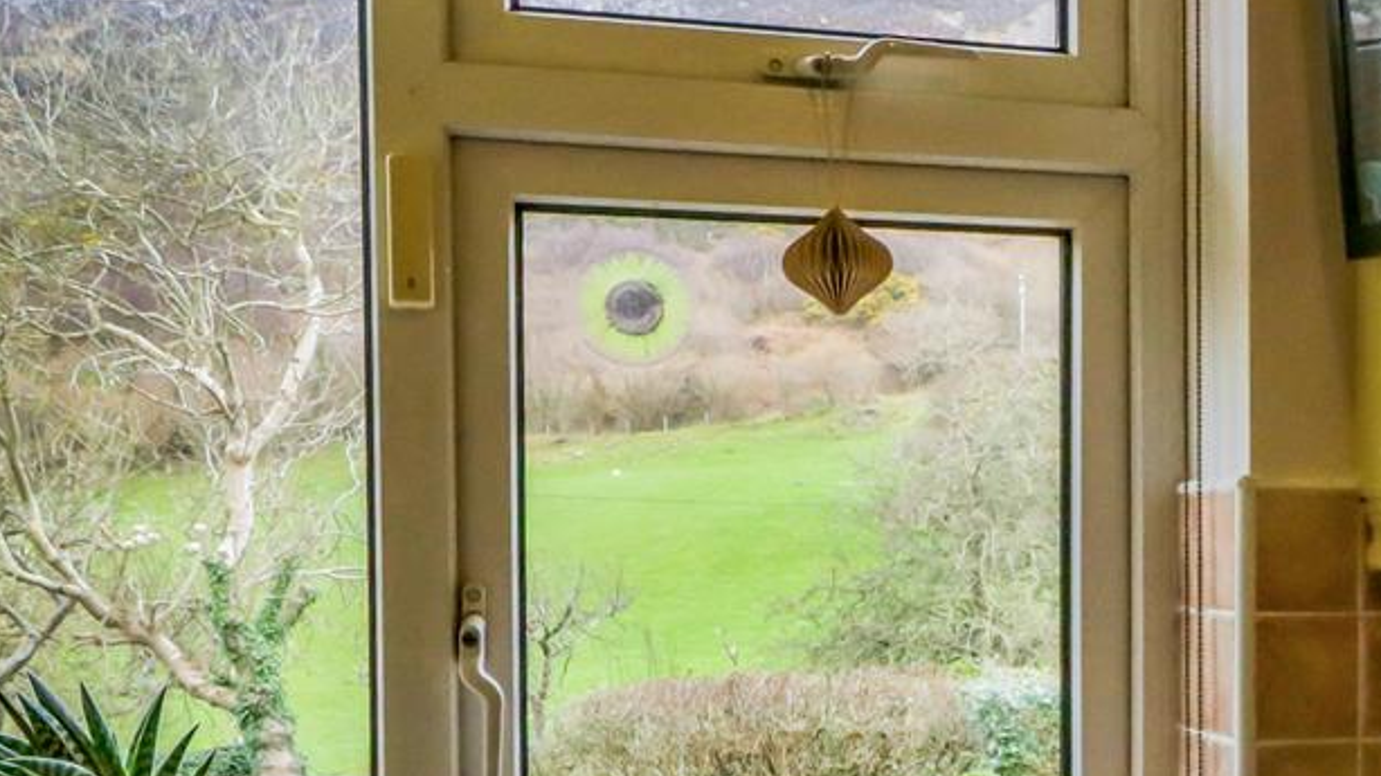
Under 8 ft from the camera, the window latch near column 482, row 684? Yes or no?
yes
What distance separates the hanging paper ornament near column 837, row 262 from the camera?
5 ft
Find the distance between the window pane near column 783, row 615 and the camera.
5 ft
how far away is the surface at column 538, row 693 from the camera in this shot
5 ft
